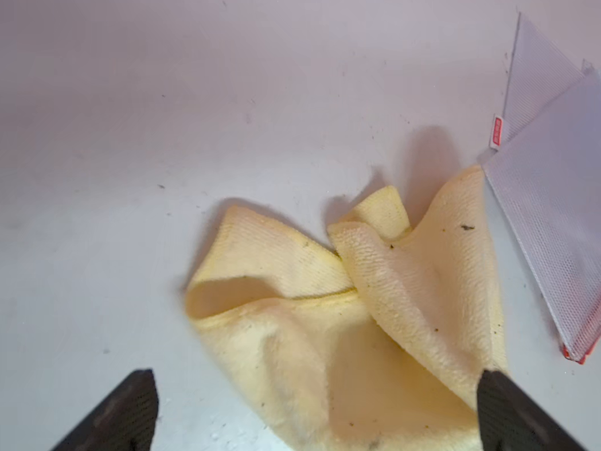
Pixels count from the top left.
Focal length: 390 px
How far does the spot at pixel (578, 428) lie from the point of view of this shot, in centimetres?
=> About 35.6 cm from the camera.
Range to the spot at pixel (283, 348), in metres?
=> Close to 0.207 m.
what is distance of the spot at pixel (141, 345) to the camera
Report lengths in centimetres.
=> I'd say 18.9 cm.
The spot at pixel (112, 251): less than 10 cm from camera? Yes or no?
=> No.
